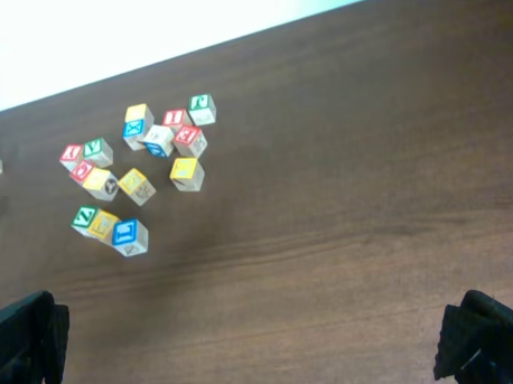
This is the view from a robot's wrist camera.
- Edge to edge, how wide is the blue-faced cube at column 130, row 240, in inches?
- Approximately 1.6 in.
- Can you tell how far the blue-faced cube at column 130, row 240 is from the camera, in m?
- Its depth is about 0.414 m.
